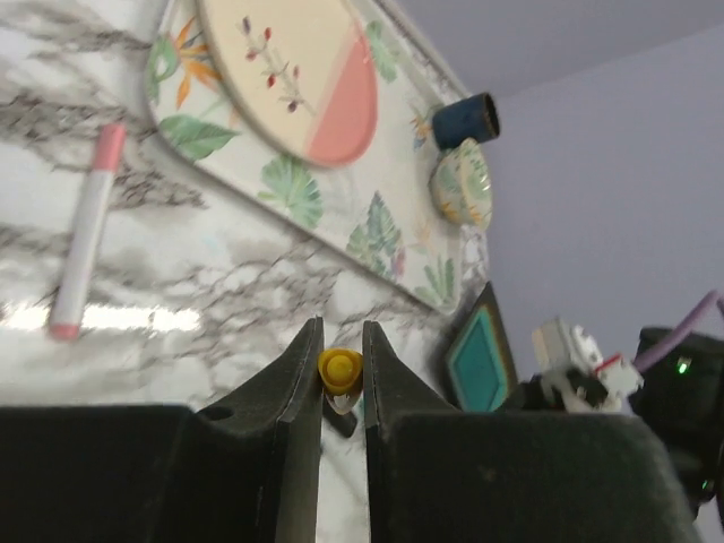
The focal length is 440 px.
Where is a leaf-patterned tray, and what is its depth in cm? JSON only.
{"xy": [368, 208], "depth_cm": 45.8}
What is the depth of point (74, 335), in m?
0.220
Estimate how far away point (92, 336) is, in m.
0.235
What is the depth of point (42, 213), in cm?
22.3
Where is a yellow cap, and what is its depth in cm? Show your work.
Position in the image: (337, 364)
Opposite edges: (340, 348), (340, 395)
Apparent size = 395 − 348 = 47 px
Actual size ≈ 1.2 cm
Distance from the camera = focal length × actual size ÷ apparent size = 440 × 1.2 ÷ 47 = 11.2 cm
